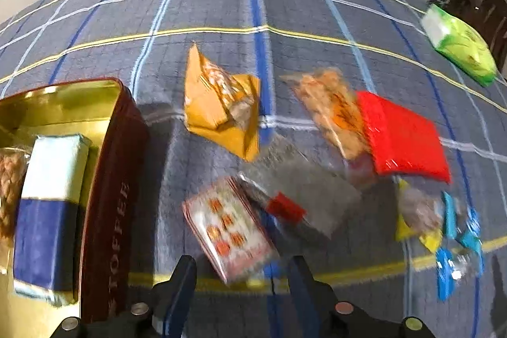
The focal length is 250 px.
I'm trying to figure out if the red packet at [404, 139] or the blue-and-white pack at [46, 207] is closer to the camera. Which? blue-and-white pack
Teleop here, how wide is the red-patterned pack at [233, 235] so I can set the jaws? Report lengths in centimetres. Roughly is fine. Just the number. 3
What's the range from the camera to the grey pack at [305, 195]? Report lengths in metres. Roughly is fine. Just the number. 0.13
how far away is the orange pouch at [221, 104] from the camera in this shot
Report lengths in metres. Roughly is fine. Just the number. 0.13
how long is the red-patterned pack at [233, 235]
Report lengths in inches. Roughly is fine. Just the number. 2
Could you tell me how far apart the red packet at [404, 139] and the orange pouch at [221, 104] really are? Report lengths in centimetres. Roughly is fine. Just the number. 13
